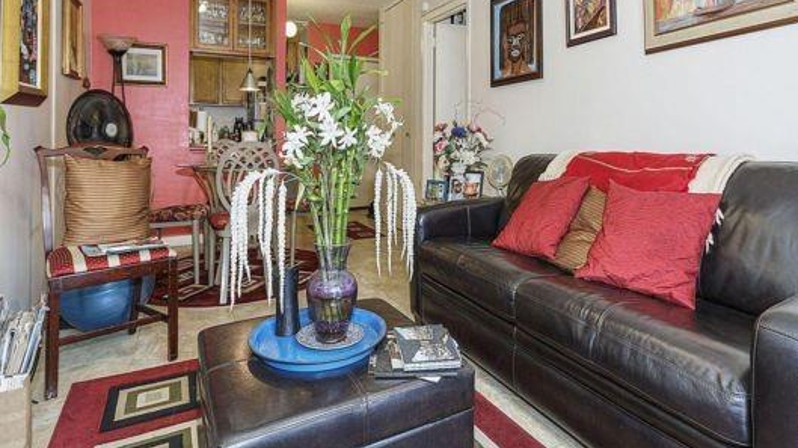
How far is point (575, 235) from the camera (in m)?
2.080
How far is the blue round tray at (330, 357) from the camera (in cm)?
126.5
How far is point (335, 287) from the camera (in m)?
1.316
